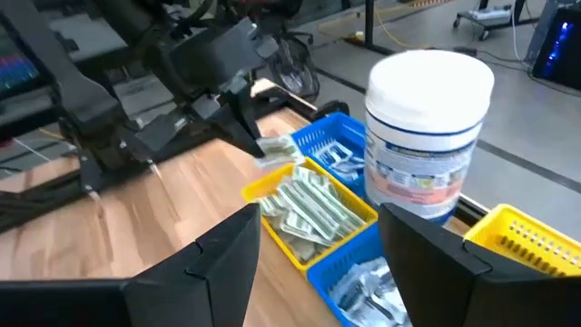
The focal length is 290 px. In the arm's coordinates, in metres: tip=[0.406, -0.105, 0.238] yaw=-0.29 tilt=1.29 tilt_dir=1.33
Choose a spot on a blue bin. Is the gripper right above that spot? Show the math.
Blue bin: pixel (338, 127)
Spot straight below the gripper: below the picture
Error right in the picture ≈ 0.029 m
Error up in the picture ≈ 0.388 m
Picture right, in the arm's axes = (cos(yaw), sin(yaw)) = (cos(-0.29), sin(-0.29)) = (0.958, -0.286)
Picture up, in the arm's axes = (-sin(yaw), cos(yaw)) = (0.286, 0.958)
Move = error right * picture right + error up * picture up = 0.029 * (0.958, -0.286) + 0.388 * (0.286, 0.958) = (0.139, 0.363) m
Goal = tip + move = (0.406, -0.105) + (0.139, 0.363) = (0.545, 0.258) m
Distance to move = sqrt(0.139^2 + 0.363^2) = 0.389 m
Lined up (within 0.02 m)? 0.389 >= 0.02, so no
